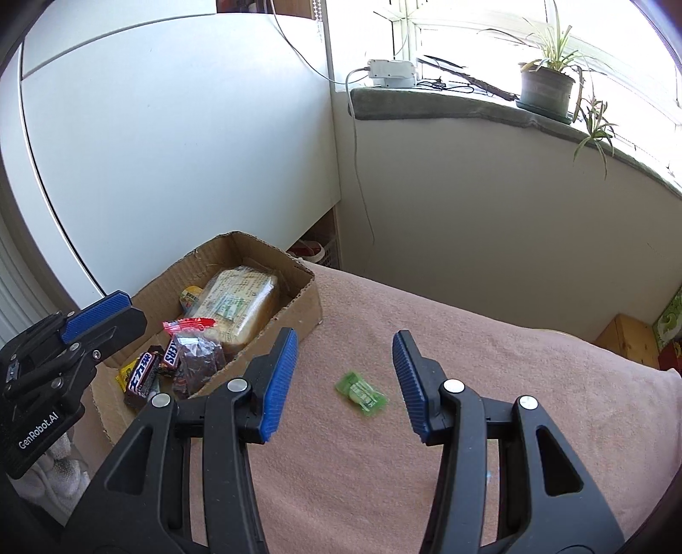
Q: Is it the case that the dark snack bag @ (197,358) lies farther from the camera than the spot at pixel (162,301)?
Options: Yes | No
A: No
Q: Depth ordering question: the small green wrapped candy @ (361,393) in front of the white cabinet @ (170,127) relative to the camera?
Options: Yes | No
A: Yes
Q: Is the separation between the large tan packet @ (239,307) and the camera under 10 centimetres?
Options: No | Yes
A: No
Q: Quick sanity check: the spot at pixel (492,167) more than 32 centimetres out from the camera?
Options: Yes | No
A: Yes
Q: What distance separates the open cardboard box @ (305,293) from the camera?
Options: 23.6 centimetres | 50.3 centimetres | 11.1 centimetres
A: 23.6 centimetres
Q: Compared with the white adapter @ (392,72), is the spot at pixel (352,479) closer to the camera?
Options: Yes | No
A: Yes
